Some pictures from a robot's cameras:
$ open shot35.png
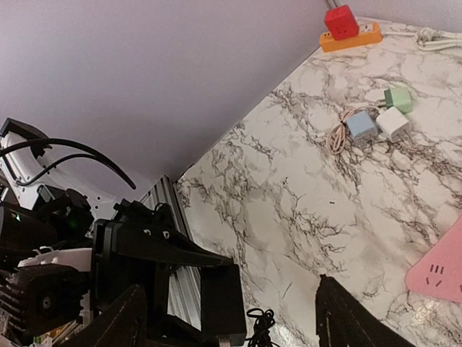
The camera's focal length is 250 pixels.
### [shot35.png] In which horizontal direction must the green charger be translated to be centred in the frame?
left

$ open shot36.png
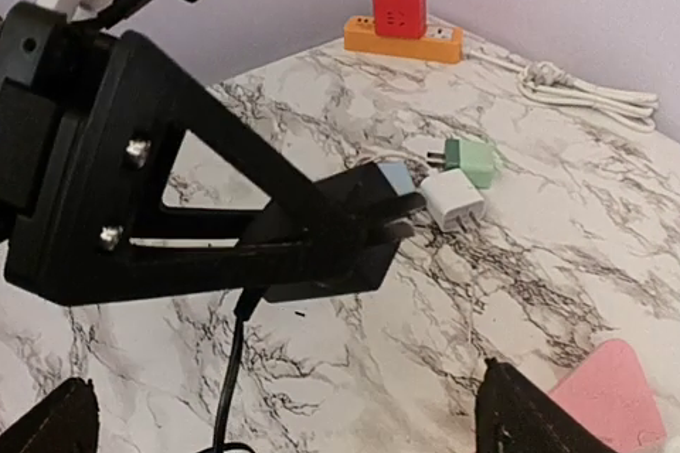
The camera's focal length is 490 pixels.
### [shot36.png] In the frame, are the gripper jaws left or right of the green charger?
left

